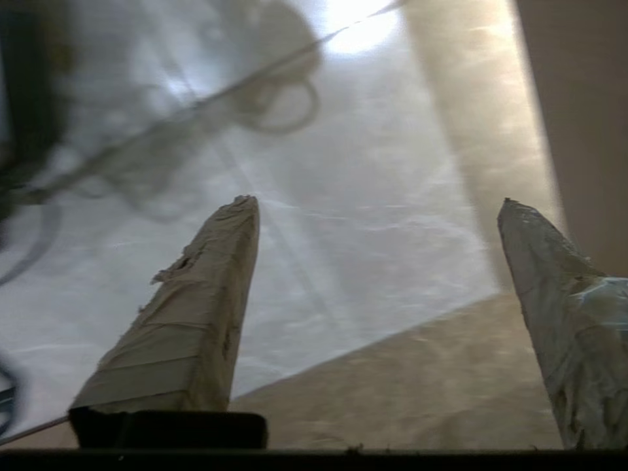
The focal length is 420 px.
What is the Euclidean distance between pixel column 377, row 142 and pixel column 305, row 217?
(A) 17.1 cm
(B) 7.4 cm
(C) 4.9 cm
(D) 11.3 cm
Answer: A
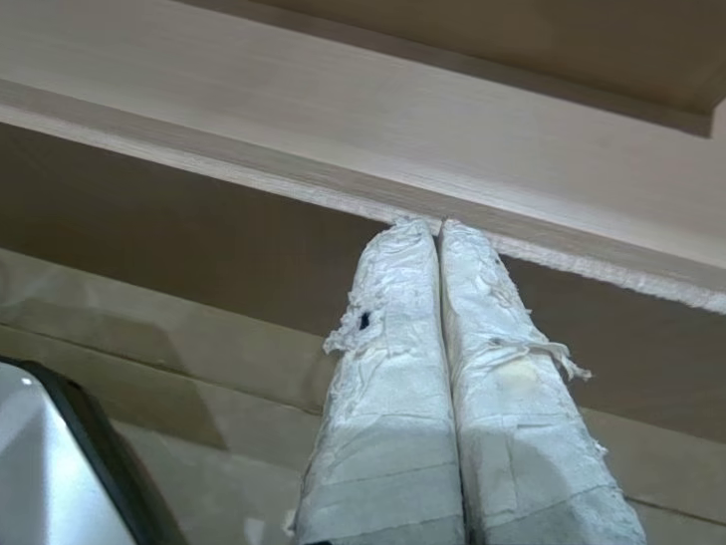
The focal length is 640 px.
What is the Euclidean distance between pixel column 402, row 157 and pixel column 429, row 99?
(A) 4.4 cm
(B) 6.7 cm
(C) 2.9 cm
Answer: A
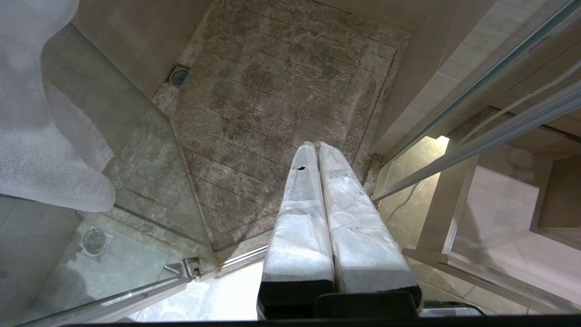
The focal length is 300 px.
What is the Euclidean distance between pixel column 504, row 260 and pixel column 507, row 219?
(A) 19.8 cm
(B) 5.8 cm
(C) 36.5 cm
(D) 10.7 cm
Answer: D
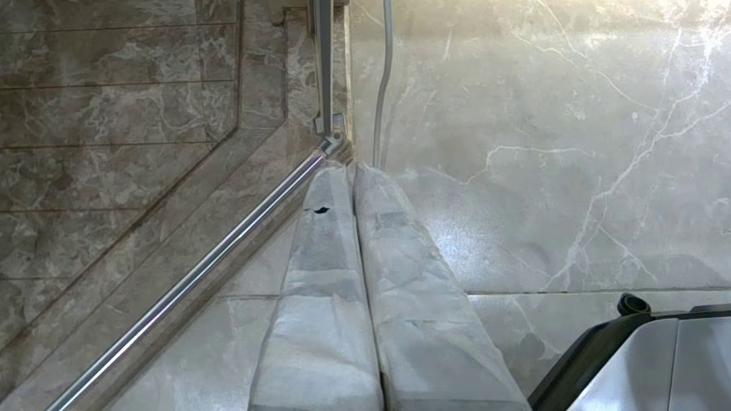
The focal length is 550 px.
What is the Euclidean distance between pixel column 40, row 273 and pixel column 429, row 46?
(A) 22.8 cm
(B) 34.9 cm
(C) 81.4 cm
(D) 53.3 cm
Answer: D
